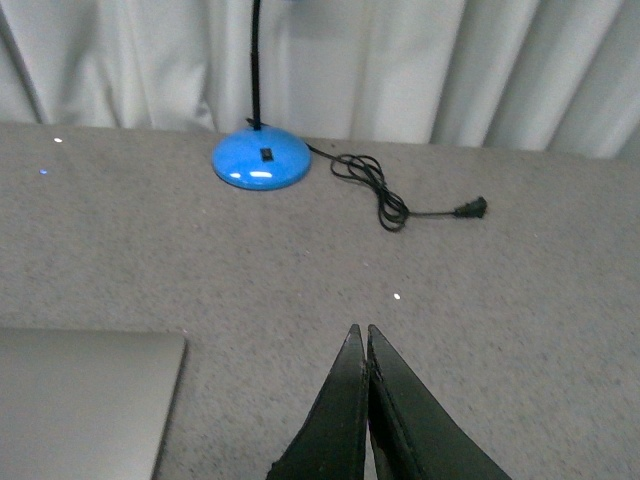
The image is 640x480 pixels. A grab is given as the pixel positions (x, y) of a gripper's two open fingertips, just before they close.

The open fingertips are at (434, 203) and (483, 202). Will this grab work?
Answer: No

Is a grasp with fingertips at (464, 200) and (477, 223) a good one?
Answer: Yes

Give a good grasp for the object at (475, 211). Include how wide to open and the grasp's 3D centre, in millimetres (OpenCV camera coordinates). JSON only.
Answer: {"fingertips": [[458, 203], [467, 221]], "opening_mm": 34, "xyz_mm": [181, -42, 507]}

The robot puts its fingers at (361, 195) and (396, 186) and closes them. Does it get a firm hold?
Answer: Yes

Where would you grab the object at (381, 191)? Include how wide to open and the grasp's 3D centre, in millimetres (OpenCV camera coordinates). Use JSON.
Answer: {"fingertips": [[362, 206], [400, 192]], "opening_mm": 65, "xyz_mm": [80, -60, 519]}

